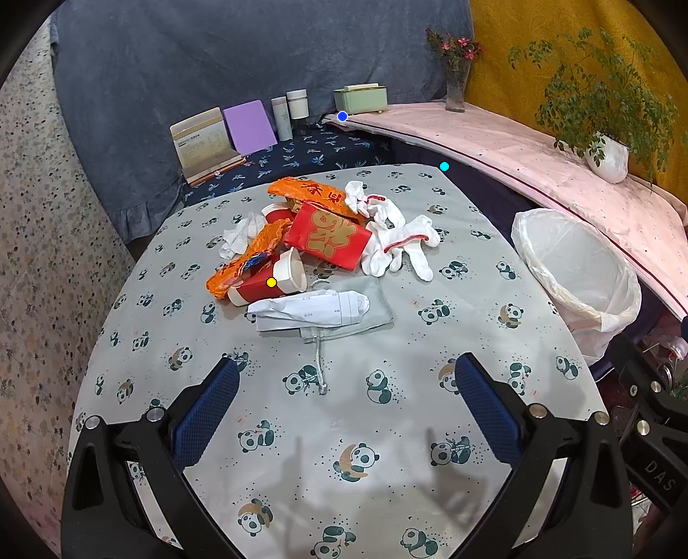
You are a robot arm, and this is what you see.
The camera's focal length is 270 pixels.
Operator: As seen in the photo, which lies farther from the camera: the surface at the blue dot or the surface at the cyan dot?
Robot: the surface at the blue dot
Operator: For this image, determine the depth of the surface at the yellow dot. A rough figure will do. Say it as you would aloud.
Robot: twenty-seven centimetres
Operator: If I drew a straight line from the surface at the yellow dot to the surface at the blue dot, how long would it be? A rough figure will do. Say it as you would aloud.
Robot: ninety-four centimetres
